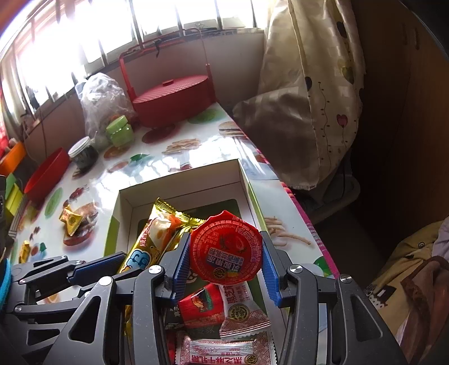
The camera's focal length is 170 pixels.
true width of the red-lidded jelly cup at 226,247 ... 45 mm
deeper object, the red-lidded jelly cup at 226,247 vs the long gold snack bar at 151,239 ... The long gold snack bar
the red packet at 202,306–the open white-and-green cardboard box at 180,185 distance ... 129 mm
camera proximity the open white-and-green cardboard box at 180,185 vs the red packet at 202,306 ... The red packet
